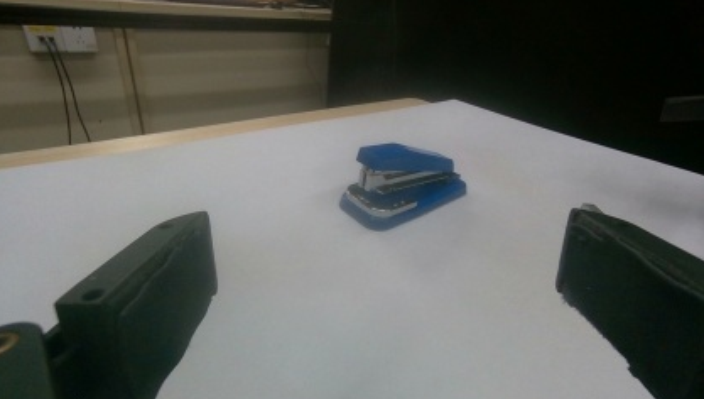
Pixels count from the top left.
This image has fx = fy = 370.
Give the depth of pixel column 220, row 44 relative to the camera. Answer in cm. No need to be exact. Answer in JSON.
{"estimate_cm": 148}
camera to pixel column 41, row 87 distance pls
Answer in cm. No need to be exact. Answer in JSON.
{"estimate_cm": 113}
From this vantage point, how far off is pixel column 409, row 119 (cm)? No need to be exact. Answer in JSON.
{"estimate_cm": 59}
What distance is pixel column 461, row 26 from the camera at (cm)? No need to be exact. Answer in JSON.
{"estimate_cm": 97}
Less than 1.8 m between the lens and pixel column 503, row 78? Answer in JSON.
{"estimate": true}
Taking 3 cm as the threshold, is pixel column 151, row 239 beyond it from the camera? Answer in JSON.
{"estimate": true}
